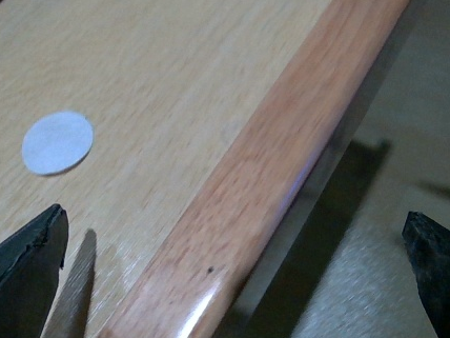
<question>how much to nudge the hand left or right for the white disc
1. left by 5.6 centimetres
2. right by 5.6 centimetres</question>
<answer>1</answer>
<question>Along the gripper's forward direction, how far do the fingertips have left to the white disc?
1. 18.3 centimetres
2. 9.0 centimetres
3. 2.2 centimetres
4. 4.4 centimetres</question>
<answer>4</answer>
